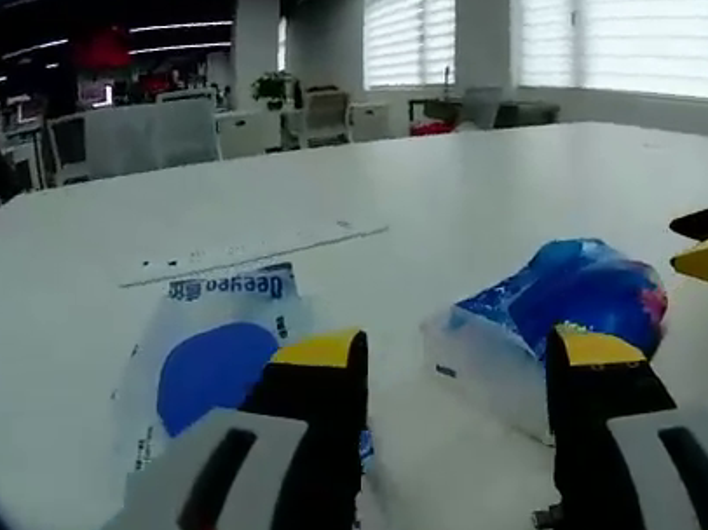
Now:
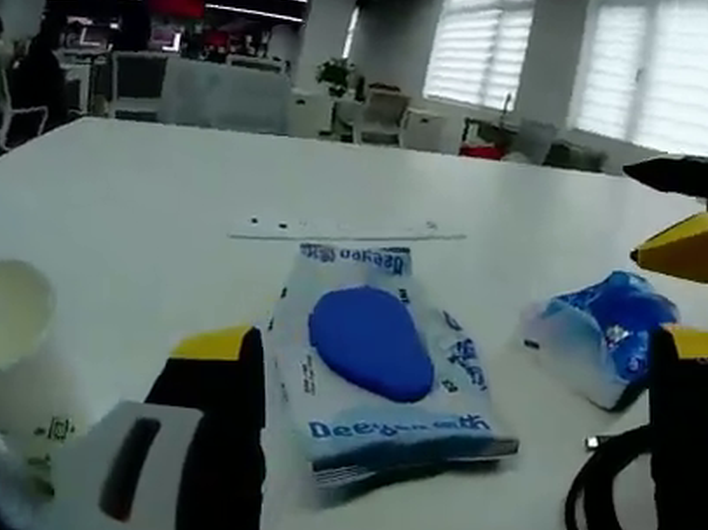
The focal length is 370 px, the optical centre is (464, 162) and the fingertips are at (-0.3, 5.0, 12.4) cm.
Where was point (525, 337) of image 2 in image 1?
[436, 361]
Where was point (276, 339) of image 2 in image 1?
[116, 412]
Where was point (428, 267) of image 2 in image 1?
[325, 278]
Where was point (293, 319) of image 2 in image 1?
[140, 383]
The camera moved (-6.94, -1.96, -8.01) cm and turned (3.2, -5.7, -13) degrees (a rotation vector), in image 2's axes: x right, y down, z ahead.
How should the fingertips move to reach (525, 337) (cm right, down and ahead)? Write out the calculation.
In image 1: (436, 361)
Lens distortion: too large to triangulate
Estimated depth ≈ 25.5 cm
Right of the camera ≈ 4.6 cm
Down from the camera ≈ 13.2 cm
Offset = (right, down, depth) - fingertips = (4.6, 13.2, 25.5) - (-0.3, 5.0, 12.4) = (4.9, 8.2, 13.1) cm
Between the fingers? no
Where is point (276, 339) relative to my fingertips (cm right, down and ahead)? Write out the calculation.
In image 1: (116, 412)
Lens distortion: too large to triangulate
Estimated depth ≈ 17.5 cm
Right of the camera ≈ -10.8 cm
Down from the camera ≈ 10.2 cm
Offset = (right, down, depth) - fingertips = (-10.8, 10.2, 17.5) - (-0.3, 5.0, 12.4) = (-10.5, 5.2, 5.1) cm
Between the fingers? no
